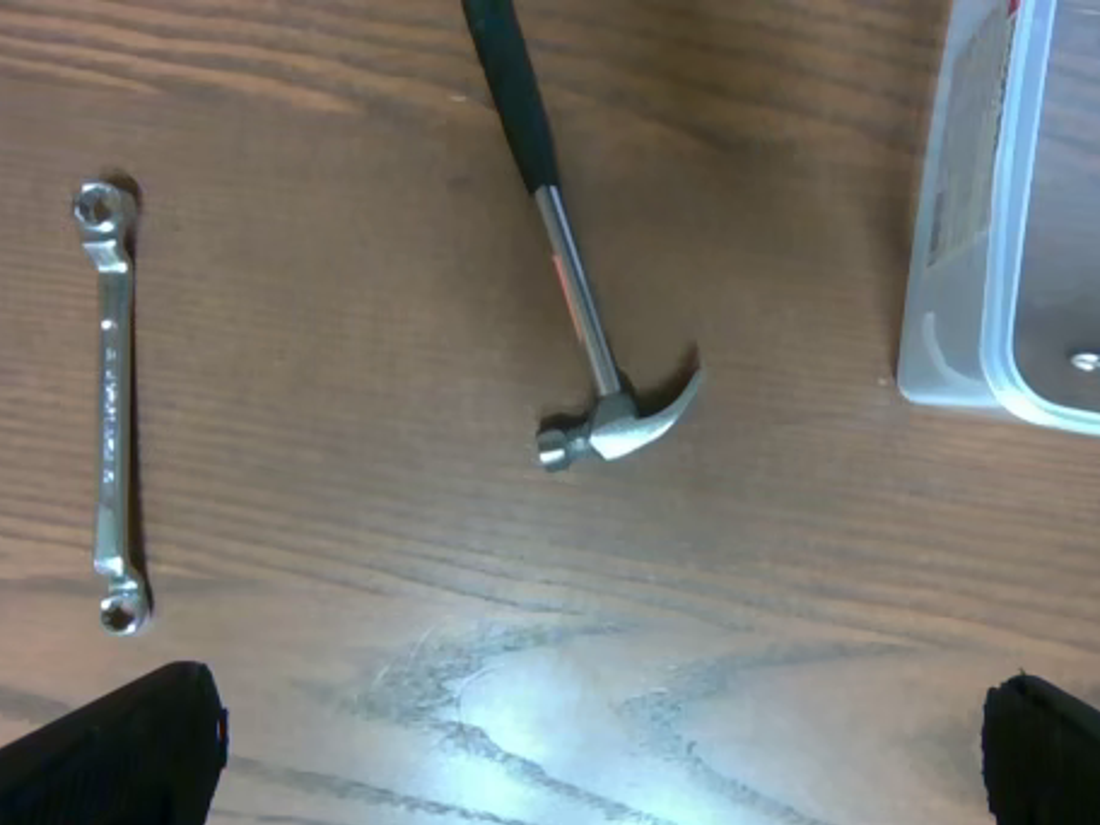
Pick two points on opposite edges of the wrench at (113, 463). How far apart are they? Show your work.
Actual span ~ 16.8 cm
Opposite edges: (103, 181), (120, 632)
Span in the image = sqrt((120 - 103)**2 + (632 - 181)**2) = 451 px
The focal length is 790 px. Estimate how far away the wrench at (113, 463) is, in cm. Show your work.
Depth = focal length * actual span / span in the image = 790 * 16.8 / 451 = 29.4 cm
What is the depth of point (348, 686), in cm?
29.1
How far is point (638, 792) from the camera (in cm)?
29.1
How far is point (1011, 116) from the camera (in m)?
0.202
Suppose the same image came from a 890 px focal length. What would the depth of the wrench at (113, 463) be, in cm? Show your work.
Depth = focal length * actual span / span in the image = 890 * 16.8 / 451 = 33.2 cm
